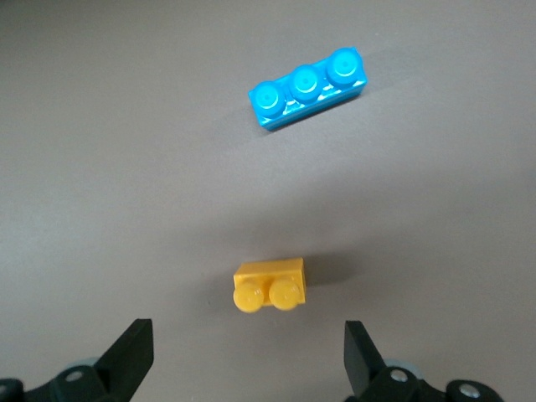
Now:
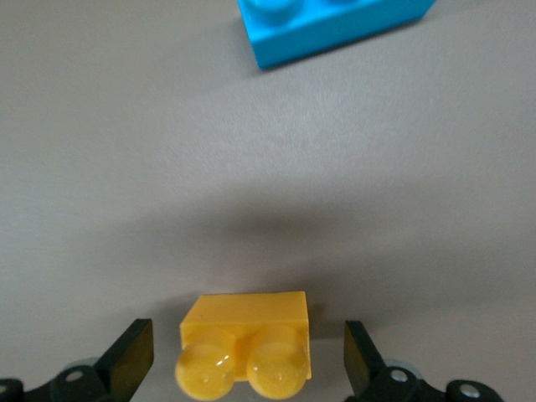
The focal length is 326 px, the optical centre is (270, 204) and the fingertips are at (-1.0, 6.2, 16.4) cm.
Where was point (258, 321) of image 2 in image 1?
[274, 272]
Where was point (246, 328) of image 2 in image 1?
[268, 276]
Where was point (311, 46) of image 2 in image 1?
[295, 118]
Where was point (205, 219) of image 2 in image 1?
[242, 218]
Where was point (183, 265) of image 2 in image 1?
[231, 245]
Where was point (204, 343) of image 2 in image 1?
[246, 284]
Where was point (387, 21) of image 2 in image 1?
[337, 101]
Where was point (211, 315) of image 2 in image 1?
[249, 270]
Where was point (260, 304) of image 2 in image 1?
[276, 264]
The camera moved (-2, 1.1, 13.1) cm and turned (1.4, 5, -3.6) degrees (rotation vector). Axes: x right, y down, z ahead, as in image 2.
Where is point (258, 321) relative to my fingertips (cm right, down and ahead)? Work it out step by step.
Match in image 1: (274, 272)
Lens distortion: small
Without the rotation = (274, 272) rotated by (-1.4, -5, 3.6) degrees = (241, 280)
Disparity in y = 280 - 321 = -41 px
Pixels from centre = 280 - 204 = 76 px
Depth = (focal length * move down - pixels from centre * move ahead) / disparity = (326 * 1.1 - 76 * 13.1) / (-41) = (358.6 - 995.6) / (-41) = -637 / (-41) = 15.5 cm
Right of the camera = (x - centre x) * depth / focal length = (258 - 270) * 15.5 / 326 = -0.6 cm
Down from the camera = (y - centre y) * depth / focal length = (321 - 204) * 15.5 / 326 = 5.6 cm
Offset = (right, down, depth) - fingertips = (-0.6, 5.6, 15.5) - (-1.0, 6.2, 16.4) = (0.4, -0.6, -0.9) cm
Between the fingers? yes
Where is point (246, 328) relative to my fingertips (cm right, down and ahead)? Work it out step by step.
Match in image 1: (268, 276)
Lens distortion: small
Without the rotation = (268, 276) rotated by (-1.4, -5, 3.6) degrees = (235, 284)
Disparity in y = 284 - 328 = -44 px
Pixels from centre = 284 - 204 = 80 px
Depth = (focal length * move down - pixels from centre * move ahead) / disparity = (326 * 1.1 - 80 * 13.1) / (-44) = (358.6 - 1048) / (-44) = -689.4 / (-44) = 15.7 cm
Right of the camera = (x - centre x) * depth / focal length = (246 - 270) * 15.7 / 326 = -1.2 cm
Down from the camera = (y - centre y) * depth / focal length = (328 - 204) * 15.7 / 326 = 6.0 cm
Offset = (right, down, depth) - fingertips = (-1.2, 6.0, 15.7) - (-1.0, 6.2, 16.4) = (-0.2, -0.2, -0.7) cm
Between the fingers? yes
